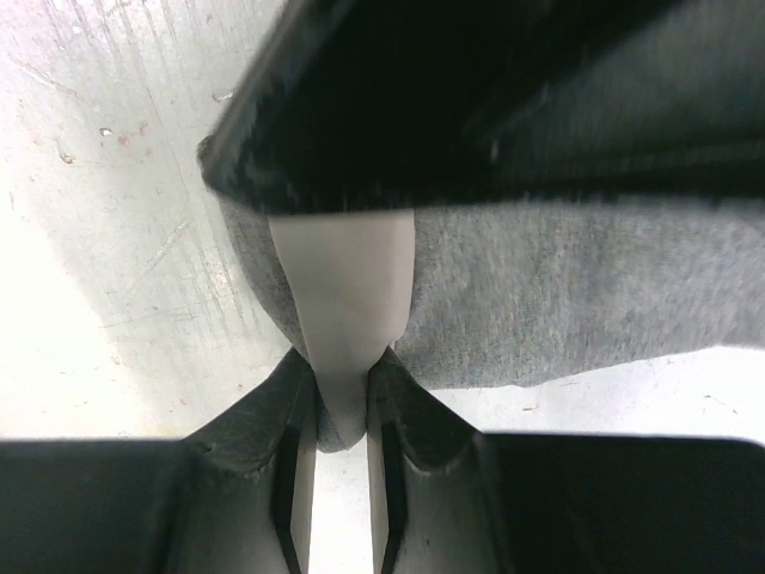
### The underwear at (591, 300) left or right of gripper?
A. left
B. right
B.

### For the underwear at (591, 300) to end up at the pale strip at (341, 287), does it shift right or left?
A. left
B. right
A.

